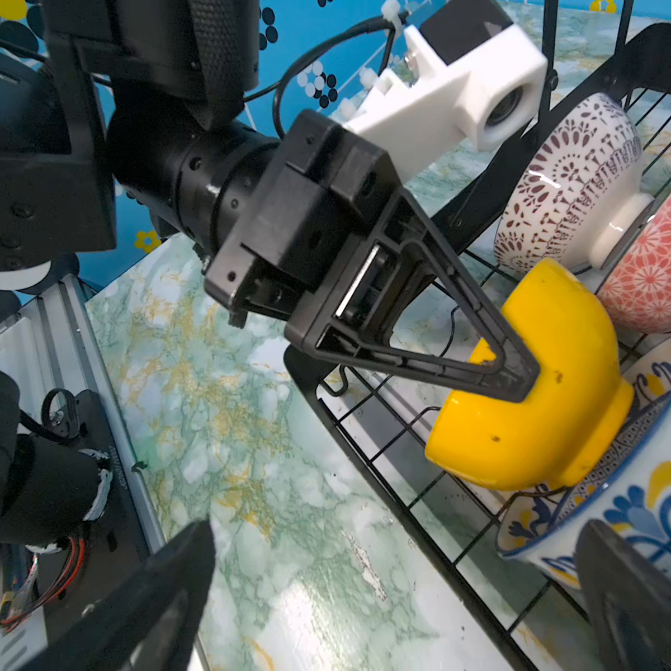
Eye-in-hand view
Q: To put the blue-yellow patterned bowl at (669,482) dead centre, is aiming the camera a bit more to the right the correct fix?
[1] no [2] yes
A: [2]
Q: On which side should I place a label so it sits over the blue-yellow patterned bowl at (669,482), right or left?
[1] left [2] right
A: [2]
